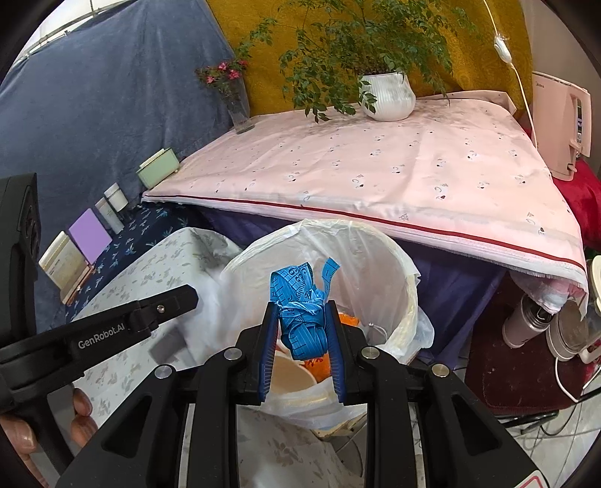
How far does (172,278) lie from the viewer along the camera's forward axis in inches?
14.60

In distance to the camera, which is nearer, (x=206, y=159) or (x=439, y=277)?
(x=439, y=277)

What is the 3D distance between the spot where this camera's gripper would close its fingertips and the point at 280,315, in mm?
20

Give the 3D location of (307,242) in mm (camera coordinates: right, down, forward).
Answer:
(8, -15, 350)

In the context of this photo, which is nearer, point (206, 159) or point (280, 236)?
point (280, 236)

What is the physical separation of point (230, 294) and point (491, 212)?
354 millimetres

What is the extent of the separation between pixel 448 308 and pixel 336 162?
47.1 centimetres

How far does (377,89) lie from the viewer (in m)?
0.461

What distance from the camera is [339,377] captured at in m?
0.069

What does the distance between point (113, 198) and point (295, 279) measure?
113.8 centimetres

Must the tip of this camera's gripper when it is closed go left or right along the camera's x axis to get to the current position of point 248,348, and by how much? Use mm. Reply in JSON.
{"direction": "left", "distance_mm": 22}

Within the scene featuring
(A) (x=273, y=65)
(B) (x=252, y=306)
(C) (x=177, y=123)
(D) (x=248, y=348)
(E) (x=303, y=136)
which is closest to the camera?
(D) (x=248, y=348)

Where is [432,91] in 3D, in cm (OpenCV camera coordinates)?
(45.1, -55.6, 56.7)

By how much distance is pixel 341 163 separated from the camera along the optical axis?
40.5cm

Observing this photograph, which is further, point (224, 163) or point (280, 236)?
point (224, 163)

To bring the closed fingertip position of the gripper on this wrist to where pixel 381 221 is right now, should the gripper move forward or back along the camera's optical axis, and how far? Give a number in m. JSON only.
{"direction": "forward", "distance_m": 0.146}

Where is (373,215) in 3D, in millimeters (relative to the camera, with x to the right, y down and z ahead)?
(89, -46, 280)

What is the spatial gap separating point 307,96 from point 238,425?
0.693 meters

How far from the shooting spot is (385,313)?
32.4cm

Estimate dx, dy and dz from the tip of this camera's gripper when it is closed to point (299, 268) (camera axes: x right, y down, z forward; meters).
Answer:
(-0.002, -0.027, 0.003)

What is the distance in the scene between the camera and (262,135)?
795 millimetres

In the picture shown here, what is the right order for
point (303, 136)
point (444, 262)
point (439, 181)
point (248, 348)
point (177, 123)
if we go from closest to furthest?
point (248, 348)
point (439, 181)
point (444, 262)
point (303, 136)
point (177, 123)

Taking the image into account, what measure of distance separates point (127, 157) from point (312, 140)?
91.0 cm

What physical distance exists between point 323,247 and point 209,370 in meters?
0.295

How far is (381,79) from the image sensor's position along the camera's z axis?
1.434 ft

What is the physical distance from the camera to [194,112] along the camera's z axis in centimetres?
95.9

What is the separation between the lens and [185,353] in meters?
0.244
